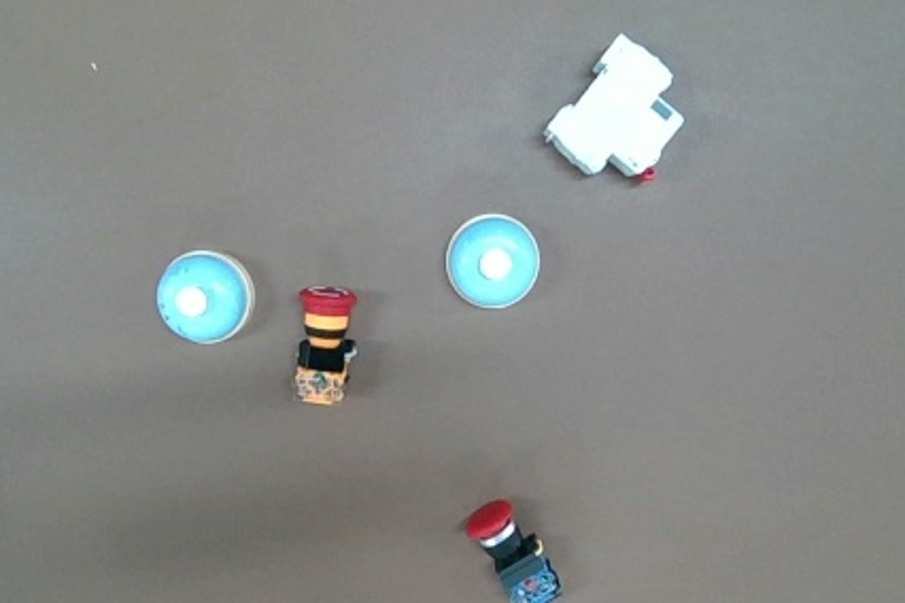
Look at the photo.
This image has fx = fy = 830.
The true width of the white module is 0.080 metres.
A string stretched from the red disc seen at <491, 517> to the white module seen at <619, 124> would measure 0.277 metres.
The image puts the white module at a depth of 0.520 metres.
